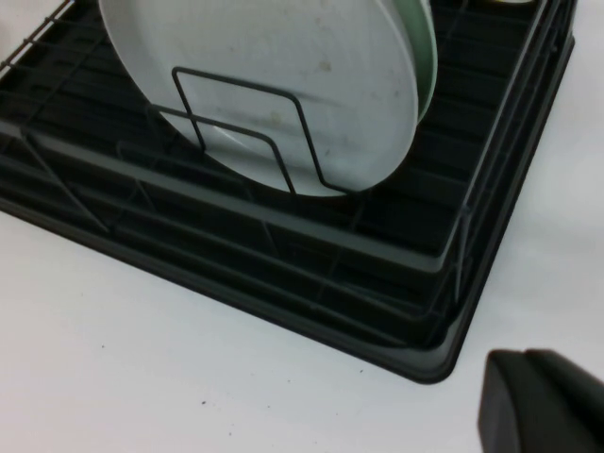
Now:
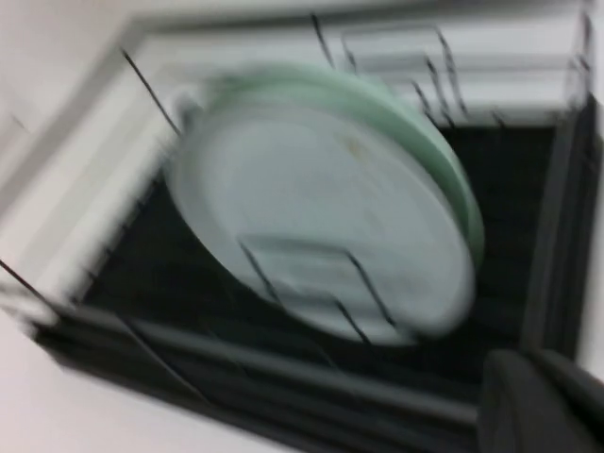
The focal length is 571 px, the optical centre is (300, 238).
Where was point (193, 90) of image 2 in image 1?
out of view
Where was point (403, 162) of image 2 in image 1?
out of view
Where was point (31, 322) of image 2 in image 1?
out of view
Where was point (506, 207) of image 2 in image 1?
[461, 82]
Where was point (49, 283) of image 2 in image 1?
out of view
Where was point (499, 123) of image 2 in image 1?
out of view
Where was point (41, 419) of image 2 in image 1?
out of view
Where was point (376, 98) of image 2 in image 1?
out of view
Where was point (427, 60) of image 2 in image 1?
out of view
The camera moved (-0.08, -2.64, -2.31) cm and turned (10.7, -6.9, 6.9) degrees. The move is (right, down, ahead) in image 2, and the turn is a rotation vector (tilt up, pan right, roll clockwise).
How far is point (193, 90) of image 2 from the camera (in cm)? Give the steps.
Match in image 1: out of view, so can't triangulate
Estimated depth ≈ 65.2 cm
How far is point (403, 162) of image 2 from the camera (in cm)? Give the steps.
Match in image 1: out of view, so can't triangulate
Estimated depth ≈ 29.2 cm
